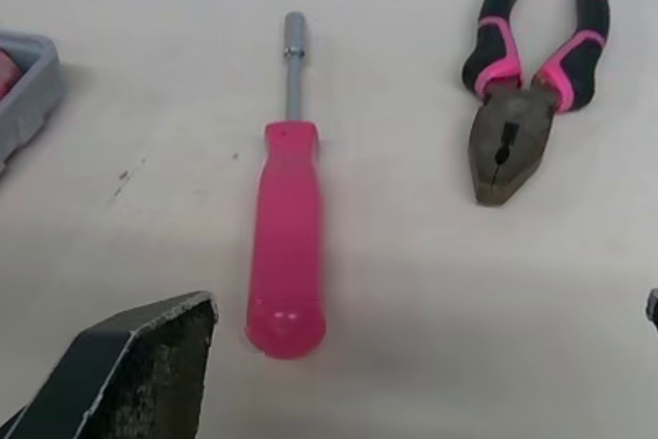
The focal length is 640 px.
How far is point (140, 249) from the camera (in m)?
0.200
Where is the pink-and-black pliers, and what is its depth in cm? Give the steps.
Location: (514, 119)
Edge pixels: (463, 69), (591, 99)
Size in pixels = sqrt((591 - 463)^2 + (99 - 69)^2) = 131 px
True size: about 4.9 cm
Distance = focal length * true size / size in pixels = 640 * 4.9 / 131 = 23.9 cm
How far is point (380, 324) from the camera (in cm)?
18.2
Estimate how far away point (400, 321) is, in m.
0.183
